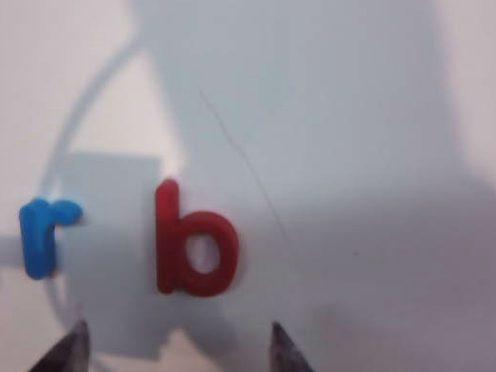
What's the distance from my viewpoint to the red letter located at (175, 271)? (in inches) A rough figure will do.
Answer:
about 5 in
